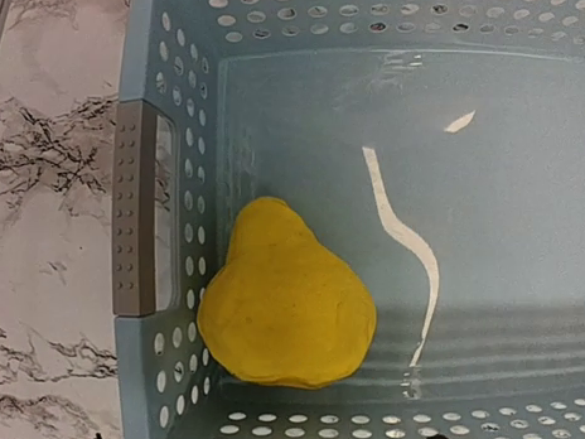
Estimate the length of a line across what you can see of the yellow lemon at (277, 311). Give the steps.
Physical size ≈ 6.2 cm
Endpoints: (223, 366), (334, 255)
Size in pixels = √((334 - 223)² + (366 - 255)²) = 157 px
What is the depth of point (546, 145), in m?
0.19
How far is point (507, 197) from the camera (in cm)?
19.7
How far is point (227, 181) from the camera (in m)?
0.22
